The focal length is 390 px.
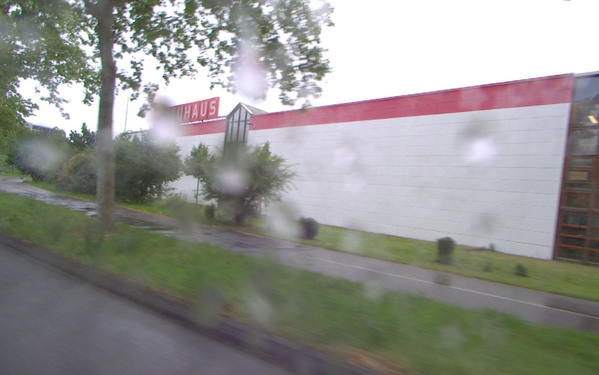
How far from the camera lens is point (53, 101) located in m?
21.3

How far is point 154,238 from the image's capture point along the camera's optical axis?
34.9ft

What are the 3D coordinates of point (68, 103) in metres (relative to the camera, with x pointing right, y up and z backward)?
(-12.32, 4.29, -21.98)

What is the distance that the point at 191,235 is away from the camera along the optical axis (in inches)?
530

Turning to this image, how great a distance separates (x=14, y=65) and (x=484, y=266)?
2249 centimetres

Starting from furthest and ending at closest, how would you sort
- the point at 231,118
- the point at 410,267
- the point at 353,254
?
1. the point at 231,118
2. the point at 353,254
3. the point at 410,267

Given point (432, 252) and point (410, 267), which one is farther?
point (432, 252)

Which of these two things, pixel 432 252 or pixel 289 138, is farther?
pixel 289 138

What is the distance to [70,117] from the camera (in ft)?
70.7

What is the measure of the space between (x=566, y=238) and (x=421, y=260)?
1138 centimetres

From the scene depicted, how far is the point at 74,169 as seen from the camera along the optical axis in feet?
101

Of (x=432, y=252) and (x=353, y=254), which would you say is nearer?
(x=353, y=254)

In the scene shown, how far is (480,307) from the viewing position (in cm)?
679

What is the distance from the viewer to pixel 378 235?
79.6 feet

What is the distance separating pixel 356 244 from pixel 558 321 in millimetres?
9321

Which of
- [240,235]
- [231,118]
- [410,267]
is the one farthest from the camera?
[231,118]

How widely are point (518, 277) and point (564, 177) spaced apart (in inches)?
403

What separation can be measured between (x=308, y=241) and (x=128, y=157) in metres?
13.2

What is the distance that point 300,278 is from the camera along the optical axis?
7658 mm

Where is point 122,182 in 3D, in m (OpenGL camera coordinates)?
(-11.04, 0.23, -25.17)

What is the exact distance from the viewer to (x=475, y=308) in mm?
6974

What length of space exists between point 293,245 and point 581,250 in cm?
1433

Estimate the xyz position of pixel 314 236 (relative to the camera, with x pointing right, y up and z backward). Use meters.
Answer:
(0.60, -1.91, -15.61)
